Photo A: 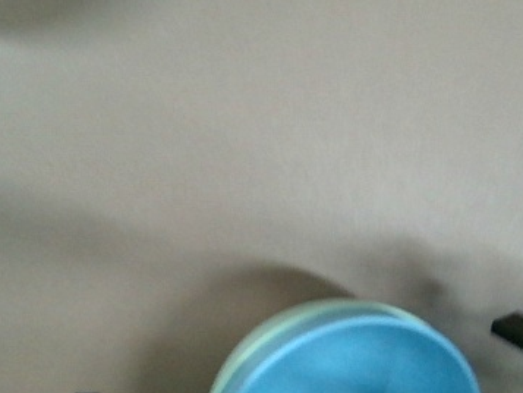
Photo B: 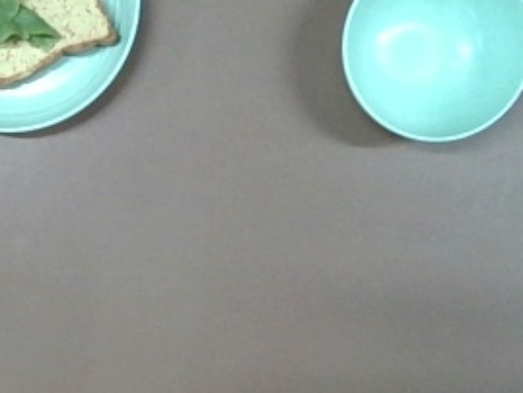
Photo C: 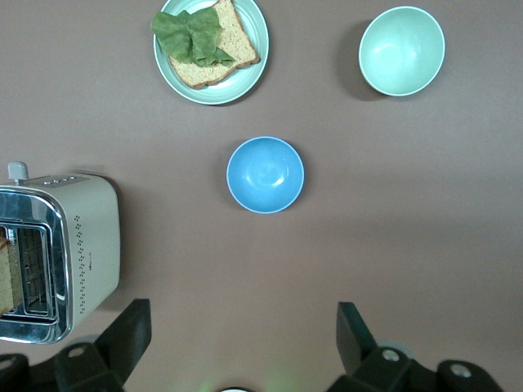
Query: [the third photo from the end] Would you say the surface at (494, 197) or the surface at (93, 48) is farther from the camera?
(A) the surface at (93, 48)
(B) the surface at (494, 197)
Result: B
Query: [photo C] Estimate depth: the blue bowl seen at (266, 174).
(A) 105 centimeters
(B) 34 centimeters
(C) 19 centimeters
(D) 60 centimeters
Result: D
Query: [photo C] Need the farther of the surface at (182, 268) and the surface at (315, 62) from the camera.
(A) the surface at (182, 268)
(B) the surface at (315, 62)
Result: A
